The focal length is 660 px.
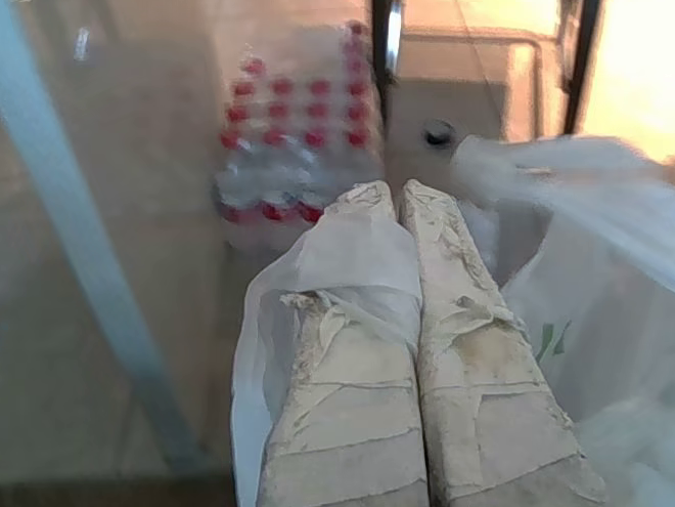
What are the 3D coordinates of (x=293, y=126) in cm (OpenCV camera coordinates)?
(-6.6, -18.6, 96.9)

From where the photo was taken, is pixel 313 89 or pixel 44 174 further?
pixel 313 89

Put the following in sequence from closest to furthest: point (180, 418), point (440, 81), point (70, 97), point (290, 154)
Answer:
point (70, 97)
point (180, 418)
point (290, 154)
point (440, 81)

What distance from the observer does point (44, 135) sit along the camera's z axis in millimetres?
485

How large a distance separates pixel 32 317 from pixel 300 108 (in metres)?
0.52

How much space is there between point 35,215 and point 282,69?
0.51 metres

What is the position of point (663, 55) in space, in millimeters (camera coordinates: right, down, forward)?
(727, -441, 1467)

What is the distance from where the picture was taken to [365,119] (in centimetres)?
98.8

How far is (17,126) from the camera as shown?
1.566 feet

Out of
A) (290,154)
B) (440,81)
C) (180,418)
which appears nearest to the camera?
(180,418)

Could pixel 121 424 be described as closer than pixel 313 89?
Yes

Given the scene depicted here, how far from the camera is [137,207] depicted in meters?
0.65

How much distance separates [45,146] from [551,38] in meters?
1.34

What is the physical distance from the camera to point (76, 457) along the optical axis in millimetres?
836

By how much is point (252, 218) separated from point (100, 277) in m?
0.46

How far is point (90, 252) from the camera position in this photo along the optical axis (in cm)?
56.2

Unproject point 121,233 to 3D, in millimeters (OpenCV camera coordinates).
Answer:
(-194, -18, 593)

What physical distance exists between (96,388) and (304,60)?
0.61 meters

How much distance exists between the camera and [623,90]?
4.495 feet

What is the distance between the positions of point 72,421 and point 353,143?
0.54 meters

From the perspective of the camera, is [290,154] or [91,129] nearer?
[91,129]

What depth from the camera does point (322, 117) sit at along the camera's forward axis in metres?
0.98

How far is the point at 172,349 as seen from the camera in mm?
733
